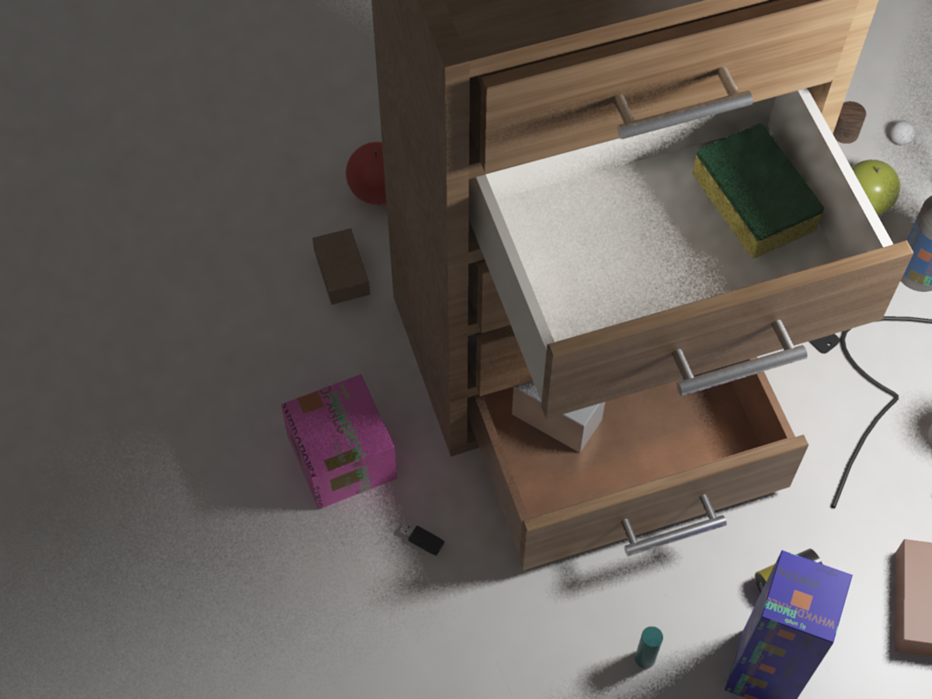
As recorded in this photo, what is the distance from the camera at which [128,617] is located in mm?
1536

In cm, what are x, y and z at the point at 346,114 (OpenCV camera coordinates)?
(-14.1, -27.7, 183.8)

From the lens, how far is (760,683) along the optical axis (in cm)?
145.0

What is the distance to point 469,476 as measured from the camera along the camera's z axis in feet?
5.29

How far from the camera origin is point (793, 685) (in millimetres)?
1423

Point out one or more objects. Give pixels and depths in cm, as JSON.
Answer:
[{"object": "ball", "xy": [902, 133], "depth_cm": 179.6}]

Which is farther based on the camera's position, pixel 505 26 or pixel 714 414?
pixel 714 414

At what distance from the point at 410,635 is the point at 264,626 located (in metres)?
0.14

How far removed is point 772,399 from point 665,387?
135mm

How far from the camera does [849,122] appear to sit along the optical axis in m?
1.79

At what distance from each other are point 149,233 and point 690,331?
2.631 feet

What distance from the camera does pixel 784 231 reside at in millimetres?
1266

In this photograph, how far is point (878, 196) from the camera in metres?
1.73

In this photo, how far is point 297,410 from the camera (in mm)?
1561

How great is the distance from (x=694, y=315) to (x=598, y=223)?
18.6 centimetres

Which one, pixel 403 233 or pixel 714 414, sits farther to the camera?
pixel 714 414

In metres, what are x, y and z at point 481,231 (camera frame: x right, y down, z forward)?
(0.012, -0.096, 1.268)

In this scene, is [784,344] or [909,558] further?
[909,558]
